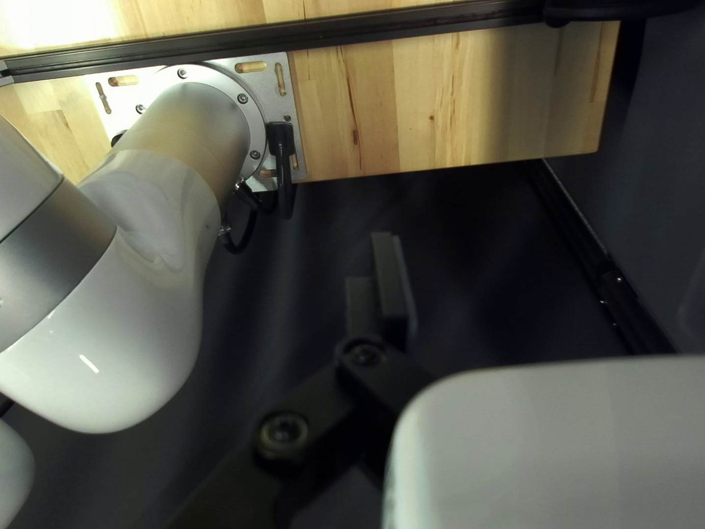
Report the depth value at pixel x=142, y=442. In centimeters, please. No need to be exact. 59 centimeters
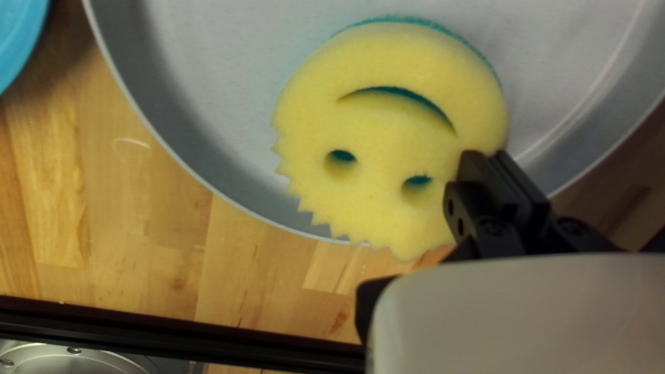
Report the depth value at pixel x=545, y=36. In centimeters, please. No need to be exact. 18 centimeters
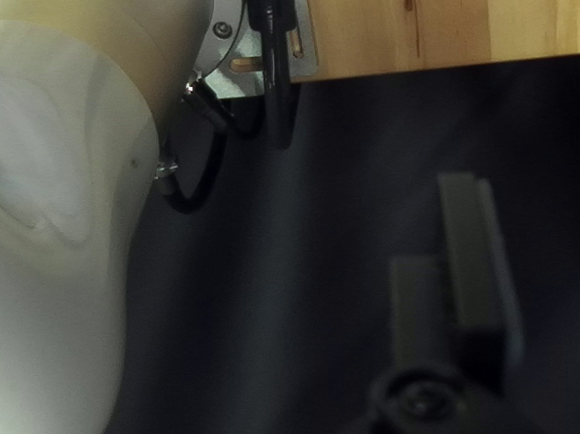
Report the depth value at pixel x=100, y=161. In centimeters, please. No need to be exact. 32 centimeters
